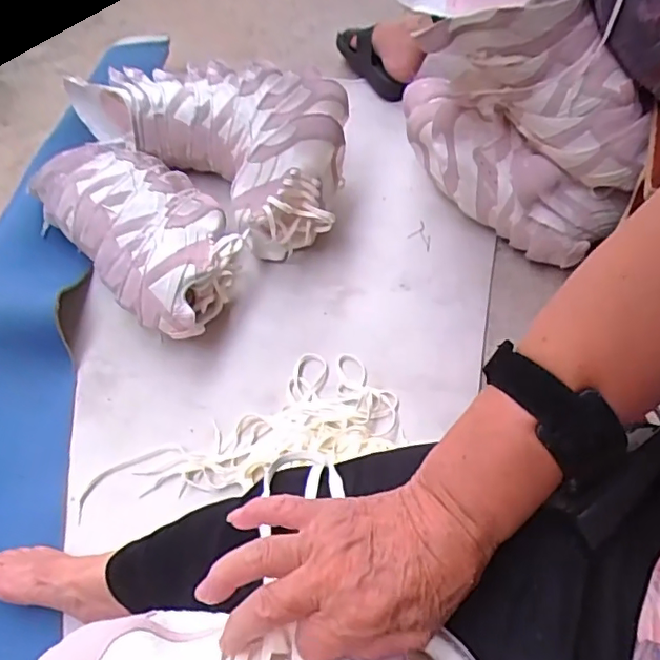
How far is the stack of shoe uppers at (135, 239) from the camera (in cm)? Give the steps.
Edges: (61, 152), (220, 312)
Real span ≈ 32.4 cm
Apparent span = √((220 − 61)² + (312 − 152)²) = 226 px
Focal length ≈ 600 px
Distance = focal length × real span ÷ apparent span = 600 × 32.4 ÷ 226 = 86.0 cm
